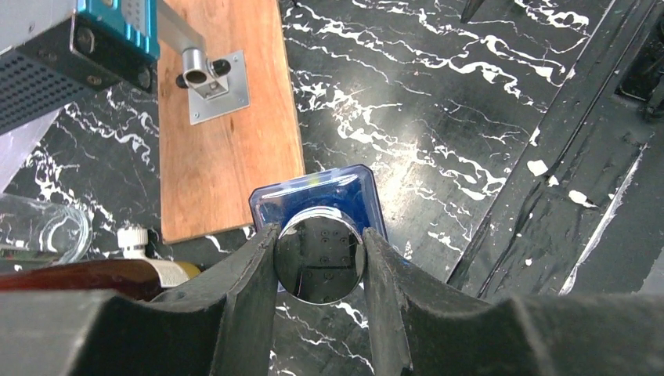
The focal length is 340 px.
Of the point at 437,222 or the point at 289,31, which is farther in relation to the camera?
the point at 289,31

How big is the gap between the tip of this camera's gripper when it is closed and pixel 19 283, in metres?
0.249

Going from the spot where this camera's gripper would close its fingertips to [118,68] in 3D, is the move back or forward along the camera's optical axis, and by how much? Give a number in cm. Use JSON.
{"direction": "forward", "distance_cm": 1.9}

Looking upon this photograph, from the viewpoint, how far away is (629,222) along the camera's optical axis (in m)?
0.350

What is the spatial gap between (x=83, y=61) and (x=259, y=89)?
1.102 feet

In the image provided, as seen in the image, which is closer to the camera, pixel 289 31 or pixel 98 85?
pixel 98 85

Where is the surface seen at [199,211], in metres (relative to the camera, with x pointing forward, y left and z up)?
(0.471, 0.176, -0.029)

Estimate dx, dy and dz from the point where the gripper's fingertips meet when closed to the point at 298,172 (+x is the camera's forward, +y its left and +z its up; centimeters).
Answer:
(29.7, 3.3, 4.2)

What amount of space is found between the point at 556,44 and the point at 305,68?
0.328 metres

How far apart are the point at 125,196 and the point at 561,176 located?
601 millimetres

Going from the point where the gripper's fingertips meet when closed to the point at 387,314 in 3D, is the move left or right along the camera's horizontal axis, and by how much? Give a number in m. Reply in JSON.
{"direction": "right", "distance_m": 0.018}

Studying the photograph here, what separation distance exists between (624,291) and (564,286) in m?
0.053

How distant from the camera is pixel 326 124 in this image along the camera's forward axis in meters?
0.469

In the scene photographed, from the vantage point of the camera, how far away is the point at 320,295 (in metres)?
0.127

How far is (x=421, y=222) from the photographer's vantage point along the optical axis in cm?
40.5

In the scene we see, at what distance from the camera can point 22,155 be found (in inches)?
23.61

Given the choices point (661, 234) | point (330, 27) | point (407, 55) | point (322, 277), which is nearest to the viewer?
point (322, 277)

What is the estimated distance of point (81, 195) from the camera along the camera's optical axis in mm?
550

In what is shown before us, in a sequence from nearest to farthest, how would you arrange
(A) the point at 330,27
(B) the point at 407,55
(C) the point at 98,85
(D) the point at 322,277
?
(D) the point at 322,277 < (C) the point at 98,85 < (B) the point at 407,55 < (A) the point at 330,27

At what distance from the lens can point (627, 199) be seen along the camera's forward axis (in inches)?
14.01

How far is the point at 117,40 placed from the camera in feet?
0.542

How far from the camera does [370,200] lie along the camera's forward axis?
0.484 ft

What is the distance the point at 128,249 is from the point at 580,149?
0.587m

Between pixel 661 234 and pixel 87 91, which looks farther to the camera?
pixel 661 234

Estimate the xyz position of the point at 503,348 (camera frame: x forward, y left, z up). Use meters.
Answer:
(0.036, -0.019, -0.017)

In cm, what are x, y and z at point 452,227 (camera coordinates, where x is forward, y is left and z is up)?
(39.5, -14.9, -4.2)

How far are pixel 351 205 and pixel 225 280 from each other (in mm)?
73
